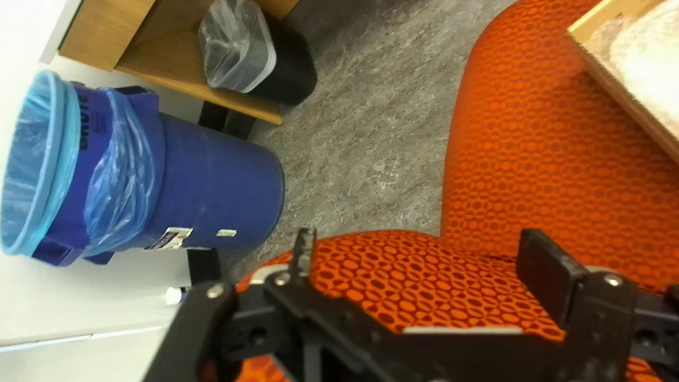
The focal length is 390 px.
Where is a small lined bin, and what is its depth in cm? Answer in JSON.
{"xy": [286, 66], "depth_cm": 144.5}
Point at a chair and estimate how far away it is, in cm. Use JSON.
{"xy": [508, 174], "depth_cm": 52.9}
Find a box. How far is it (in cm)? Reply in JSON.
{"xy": [623, 93], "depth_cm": 42.6}
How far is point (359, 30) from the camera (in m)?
1.462
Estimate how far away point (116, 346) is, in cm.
150.5
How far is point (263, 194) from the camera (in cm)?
153.2
